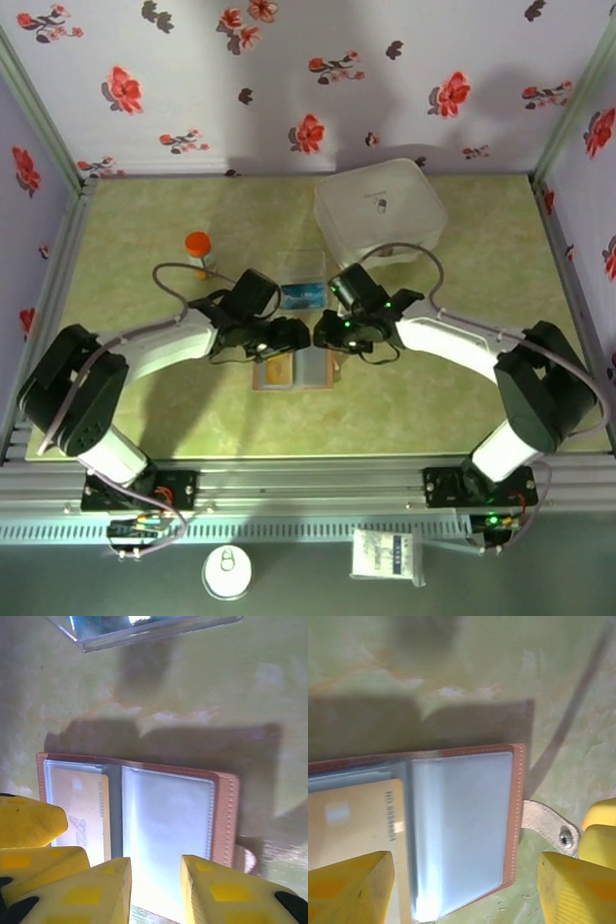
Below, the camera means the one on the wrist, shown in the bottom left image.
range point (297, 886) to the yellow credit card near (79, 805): 5.6 inches.
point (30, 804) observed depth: 5.8 inches.
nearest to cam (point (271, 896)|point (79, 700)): Point (271, 896).
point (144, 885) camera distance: 6.5 inches.
